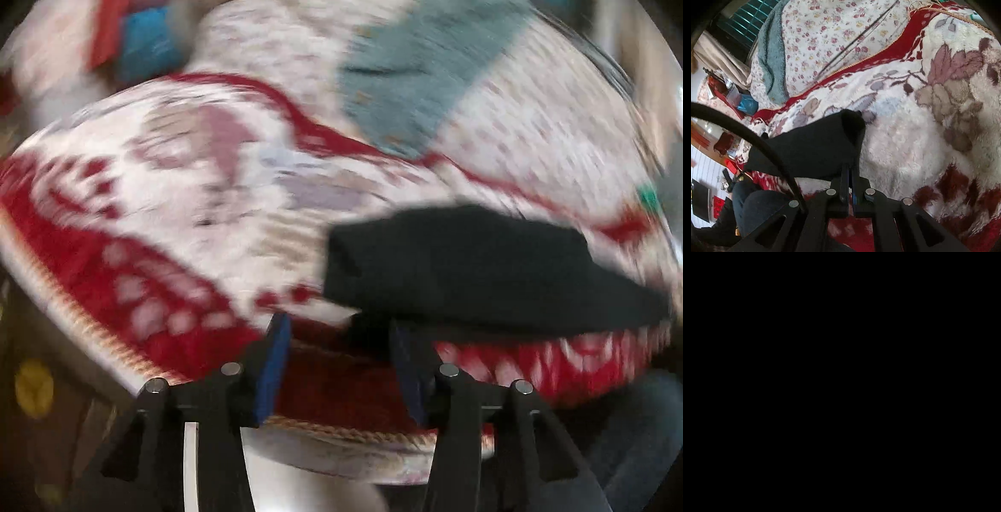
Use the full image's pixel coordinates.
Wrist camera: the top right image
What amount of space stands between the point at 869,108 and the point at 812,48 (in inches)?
18.35

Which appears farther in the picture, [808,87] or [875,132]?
[808,87]

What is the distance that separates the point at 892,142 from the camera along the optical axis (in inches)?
5.31

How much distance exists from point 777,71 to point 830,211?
0.76 meters

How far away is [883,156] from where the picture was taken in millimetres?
131

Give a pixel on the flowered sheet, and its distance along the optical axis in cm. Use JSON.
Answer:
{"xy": [826, 38], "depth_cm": 36.6}

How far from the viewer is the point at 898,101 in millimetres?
162

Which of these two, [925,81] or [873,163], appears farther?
[925,81]

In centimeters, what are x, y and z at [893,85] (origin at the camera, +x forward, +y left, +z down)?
(18.6, -8.3, -9.1)

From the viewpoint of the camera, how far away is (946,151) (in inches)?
3.53

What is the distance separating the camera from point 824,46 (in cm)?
38.5

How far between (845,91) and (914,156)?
7.95 inches

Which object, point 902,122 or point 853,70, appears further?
point 853,70

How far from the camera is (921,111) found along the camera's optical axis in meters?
0.13

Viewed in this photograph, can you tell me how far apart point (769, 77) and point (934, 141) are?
0.84 meters

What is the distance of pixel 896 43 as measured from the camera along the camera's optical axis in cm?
26.7

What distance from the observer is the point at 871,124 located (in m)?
0.16

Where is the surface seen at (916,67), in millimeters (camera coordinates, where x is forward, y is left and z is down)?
(188, -147, -146)
